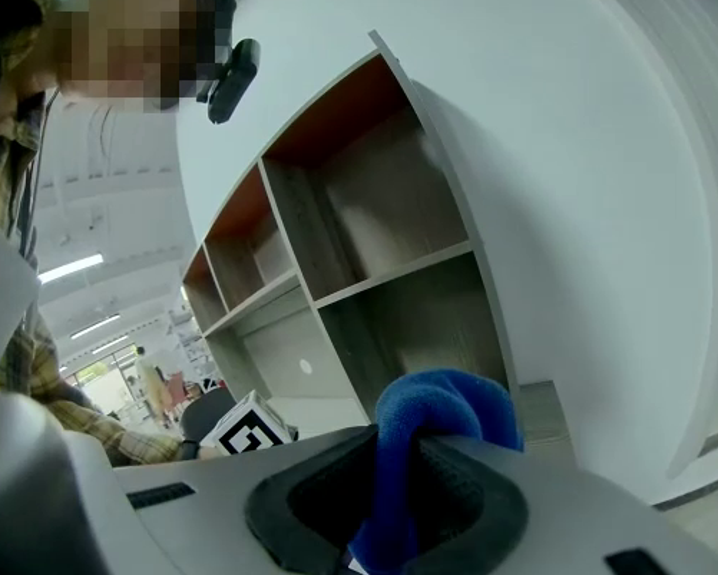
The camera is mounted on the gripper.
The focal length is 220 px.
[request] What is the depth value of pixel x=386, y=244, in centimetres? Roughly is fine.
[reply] 40 cm
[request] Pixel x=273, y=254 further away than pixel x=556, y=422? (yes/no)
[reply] yes
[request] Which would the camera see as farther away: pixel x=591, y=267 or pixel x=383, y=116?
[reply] pixel x=383, y=116
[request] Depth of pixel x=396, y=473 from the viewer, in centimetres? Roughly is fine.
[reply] 8 cm
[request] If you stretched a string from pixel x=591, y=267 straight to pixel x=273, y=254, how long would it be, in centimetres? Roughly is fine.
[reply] 69 cm
